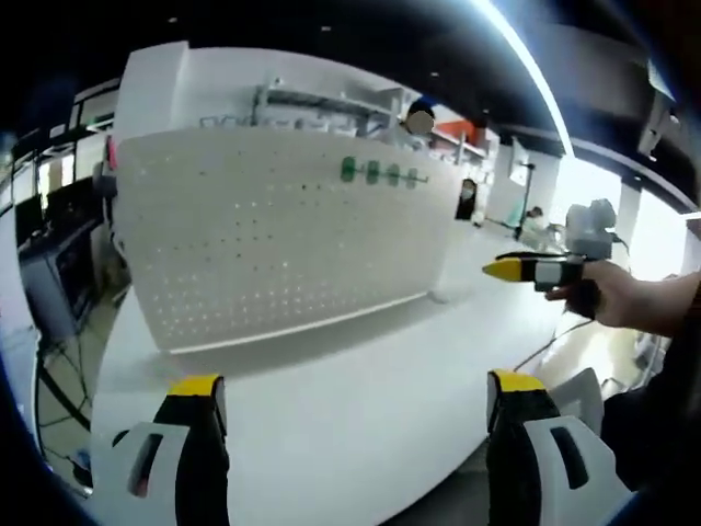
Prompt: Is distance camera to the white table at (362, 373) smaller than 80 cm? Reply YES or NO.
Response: YES

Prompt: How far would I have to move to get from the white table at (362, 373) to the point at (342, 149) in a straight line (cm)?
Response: 37.7 cm

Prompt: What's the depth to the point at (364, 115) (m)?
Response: 2.572 m

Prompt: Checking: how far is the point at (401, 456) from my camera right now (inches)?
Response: 9.3 in

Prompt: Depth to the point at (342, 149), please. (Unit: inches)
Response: 13.4 in

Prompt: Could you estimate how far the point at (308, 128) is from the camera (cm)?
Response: 190.9 cm

